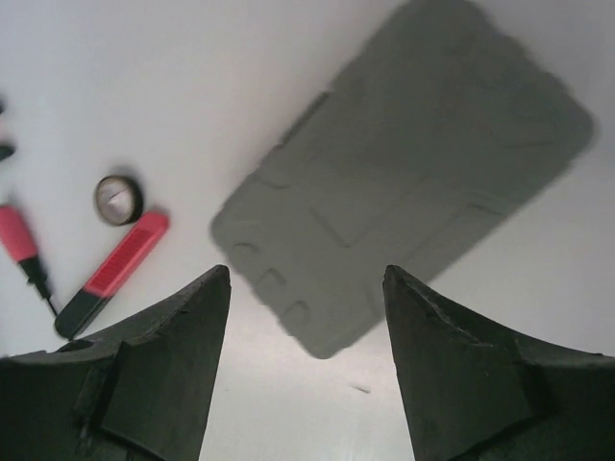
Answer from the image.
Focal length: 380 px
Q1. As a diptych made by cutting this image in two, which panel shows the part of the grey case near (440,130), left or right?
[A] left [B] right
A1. B

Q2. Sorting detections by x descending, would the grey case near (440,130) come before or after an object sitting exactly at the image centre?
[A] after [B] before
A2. B

